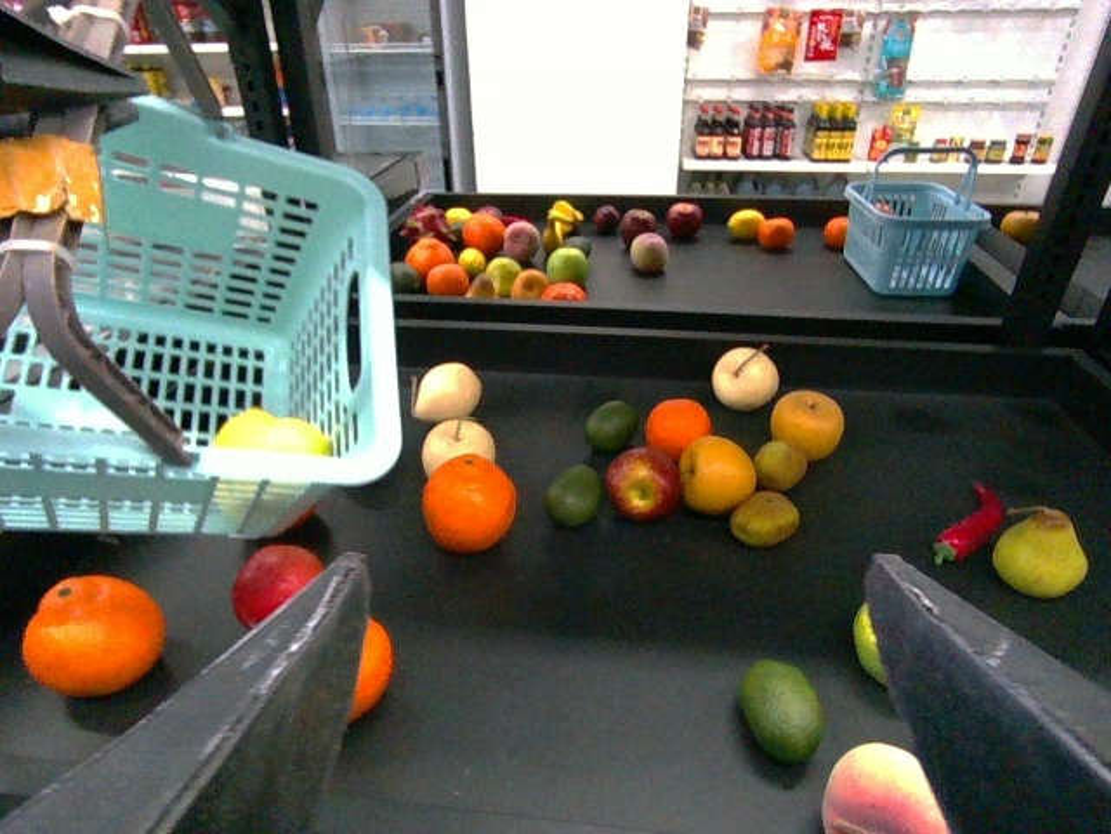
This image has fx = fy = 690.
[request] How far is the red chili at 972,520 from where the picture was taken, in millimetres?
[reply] 735mm
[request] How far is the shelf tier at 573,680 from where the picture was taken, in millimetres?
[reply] 581mm
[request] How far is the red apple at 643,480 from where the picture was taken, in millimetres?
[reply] 731mm
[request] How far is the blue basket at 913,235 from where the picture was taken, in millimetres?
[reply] 1340mm
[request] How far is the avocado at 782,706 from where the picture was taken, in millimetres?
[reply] 513mm
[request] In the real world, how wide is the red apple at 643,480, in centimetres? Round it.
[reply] 8cm
